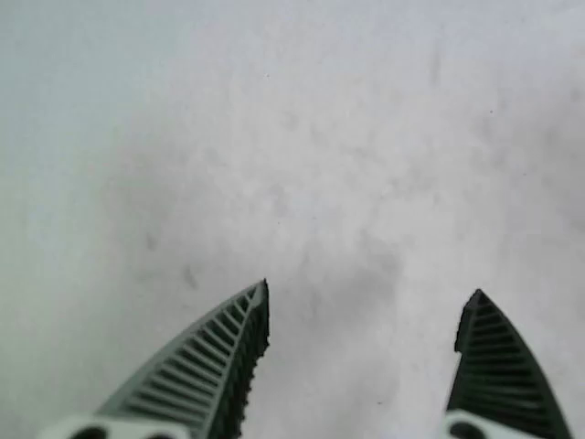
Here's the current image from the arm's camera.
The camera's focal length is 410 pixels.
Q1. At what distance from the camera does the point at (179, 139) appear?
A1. 20.3 cm

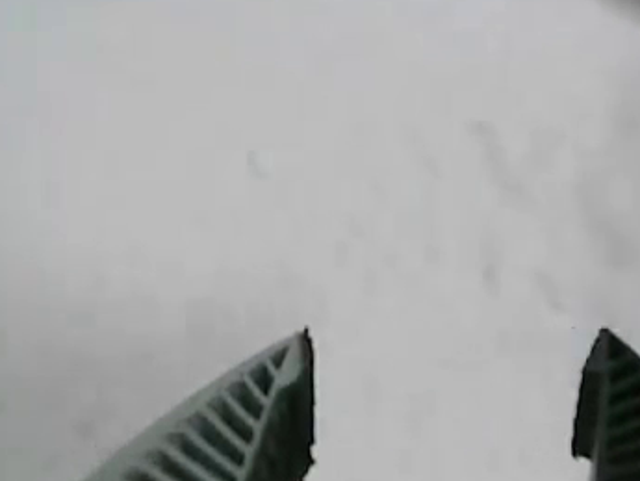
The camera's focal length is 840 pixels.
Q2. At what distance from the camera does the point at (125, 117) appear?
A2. 27.6 cm

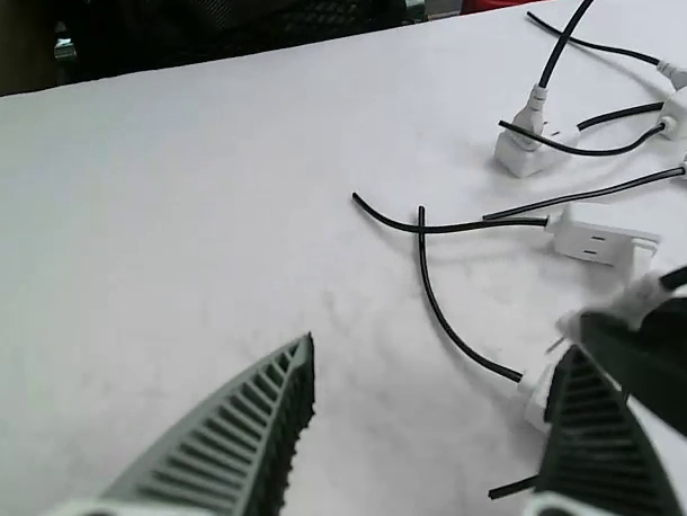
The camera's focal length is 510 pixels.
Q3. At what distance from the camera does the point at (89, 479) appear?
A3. 23.6 cm

